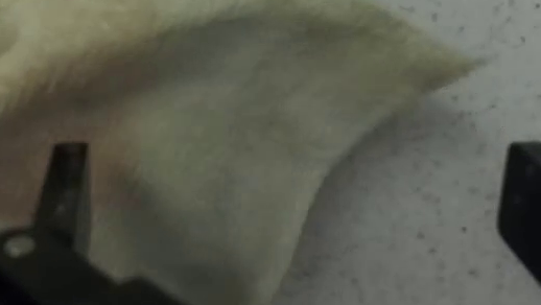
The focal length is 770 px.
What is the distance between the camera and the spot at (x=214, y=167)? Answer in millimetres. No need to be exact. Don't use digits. one hundred ninety-six millimetres
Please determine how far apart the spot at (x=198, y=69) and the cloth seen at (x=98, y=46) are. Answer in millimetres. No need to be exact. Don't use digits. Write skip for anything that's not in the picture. twenty-five millimetres
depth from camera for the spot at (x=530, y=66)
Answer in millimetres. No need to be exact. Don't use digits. two hundred eighteen millimetres
